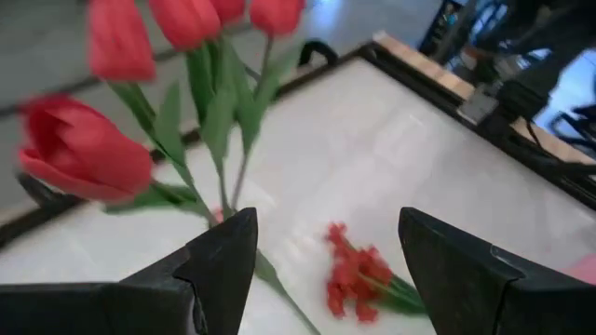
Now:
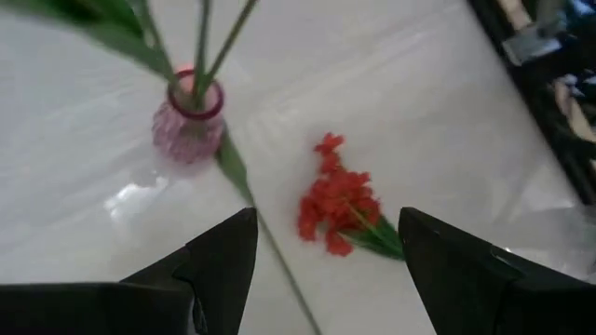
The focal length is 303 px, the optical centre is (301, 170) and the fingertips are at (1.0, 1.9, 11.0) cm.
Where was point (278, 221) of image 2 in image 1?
[312, 307]
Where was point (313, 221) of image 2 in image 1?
[339, 298]
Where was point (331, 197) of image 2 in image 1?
[346, 274]
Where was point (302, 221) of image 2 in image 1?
[331, 302]
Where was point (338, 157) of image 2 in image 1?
[346, 241]
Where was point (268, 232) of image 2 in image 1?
[306, 318]
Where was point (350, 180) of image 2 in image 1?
[360, 256]
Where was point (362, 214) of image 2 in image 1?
[376, 280]
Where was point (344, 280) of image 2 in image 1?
out of view
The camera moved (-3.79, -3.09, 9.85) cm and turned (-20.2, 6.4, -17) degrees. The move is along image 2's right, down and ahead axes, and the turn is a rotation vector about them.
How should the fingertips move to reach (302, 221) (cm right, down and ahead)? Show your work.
Same point in image 1: (331, 302)
Lens distortion: small
Without the rotation = (331, 302) rotated by (20.2, -6.4, 17) degrees = (275, 187)
Disparity in y = 187 - 221 = -34 px
Pixels from centre = 187 - 170 = 17 px
Depth = (focal length × move down - pixels from centre × move ahead) / disparity = (303 × (-3.09) - 17 × 9.85) / (-34) = (-936.27 - 167.45) / (-34) = -1103.72 / (-34) = 32.5 cm
Right of the camera = (x - centre x) × depth / focal length = (302 - 301) × 32.5 / 303 = 0.1 cm
Down from the camera = (y - centre y) × depth / focal length = (221 - 170) × 32.5 / 303 = 5.5 cm
From the fingertips = (right, down, depth) - fingertips = (0.1, 5.5, 32.5) - (1.0, 1.9, 11.0) = (-0.9, 3.6, 21.5) cm
Between the fingers? no
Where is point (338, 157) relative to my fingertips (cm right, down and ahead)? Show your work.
Same point in image 1: (346, 241)
Lens distortion: small
Without the rotation = (346, 241) rotated by (20.2, -6.4, 17) degrees = (305, 139)
Disparity in x = 305 - 338 = -33 px
Pixels from centre = 305 - 301 = 4 px
Depth = (focal length × move right - pixels from centre × move ahead) / disparity = (303 × (-3.79) - 4 × 9.85) / (-33) = (-1148.37 - 39.4) / (-33) = -1187.77 / (-33) = 36.0 cm
Right of the camera = (x - centre x) × depth / focal length = (338 - 301) × 36.0 / 303 = 4.4 cm
Down from the camera = (y - centre y) × depth / focal length = (157 - 170) × 36.0 / 303 = -1.5 cm
From the fingertips = (right, down, depth) - fingertips = (4.4, -1.5, 36.0) - (1.0, 1.9, 11.0) = (3.4, -3.4, 25.0) cm
Between the fingers? no
